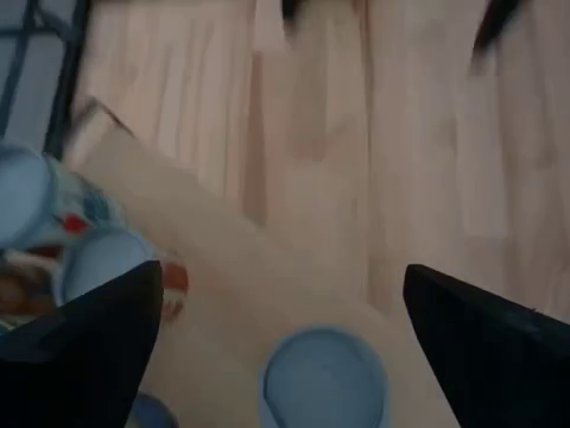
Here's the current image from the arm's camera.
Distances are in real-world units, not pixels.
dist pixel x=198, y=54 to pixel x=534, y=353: 0.51 metres
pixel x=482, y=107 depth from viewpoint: 0.43 metres
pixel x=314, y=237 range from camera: 0.41 metres
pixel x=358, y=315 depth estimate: 0.25 metres
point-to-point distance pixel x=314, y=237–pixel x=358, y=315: 0.17 metres
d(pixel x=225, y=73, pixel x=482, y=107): 0.30 metres
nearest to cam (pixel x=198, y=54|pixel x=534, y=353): pixel x=534, y=353
